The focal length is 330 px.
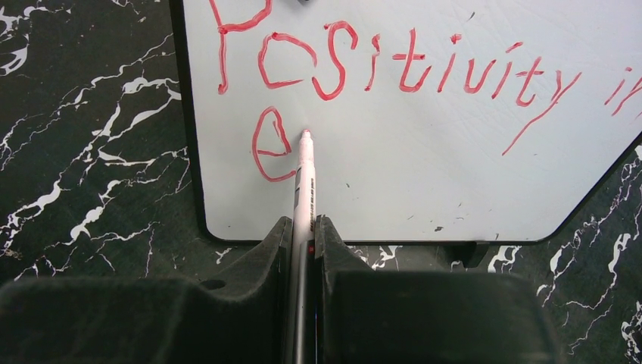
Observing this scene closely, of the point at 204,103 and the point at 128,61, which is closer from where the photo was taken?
the point at 204,103

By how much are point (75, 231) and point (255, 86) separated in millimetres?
189

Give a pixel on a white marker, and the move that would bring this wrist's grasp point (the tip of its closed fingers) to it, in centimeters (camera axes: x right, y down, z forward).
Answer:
(305,183), offset (0.0, -1.9, 0.7)

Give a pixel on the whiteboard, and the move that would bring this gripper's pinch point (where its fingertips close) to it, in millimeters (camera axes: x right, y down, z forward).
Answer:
[454, 167], offset (98, -30, 73)

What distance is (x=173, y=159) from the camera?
0.271m

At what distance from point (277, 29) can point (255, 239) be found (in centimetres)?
15.0

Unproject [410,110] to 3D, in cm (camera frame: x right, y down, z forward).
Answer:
(5.2, -4.4, 19.1)

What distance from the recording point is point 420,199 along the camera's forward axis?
23.7cm

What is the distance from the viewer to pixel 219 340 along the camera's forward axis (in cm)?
5.0

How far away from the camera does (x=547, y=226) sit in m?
0.274

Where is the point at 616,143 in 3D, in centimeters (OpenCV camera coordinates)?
(20.3, -2.9, 22.3)

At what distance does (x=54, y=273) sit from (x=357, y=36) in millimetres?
265

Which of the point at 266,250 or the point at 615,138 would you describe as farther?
the point at 615,138

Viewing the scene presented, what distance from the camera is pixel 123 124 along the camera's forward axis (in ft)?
0.878

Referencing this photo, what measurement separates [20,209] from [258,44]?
22.7 cm

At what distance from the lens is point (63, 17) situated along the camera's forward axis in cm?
27.5

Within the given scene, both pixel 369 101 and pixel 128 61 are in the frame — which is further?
pixel 128 61

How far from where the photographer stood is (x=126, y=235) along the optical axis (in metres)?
0.252

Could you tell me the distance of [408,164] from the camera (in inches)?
8.51
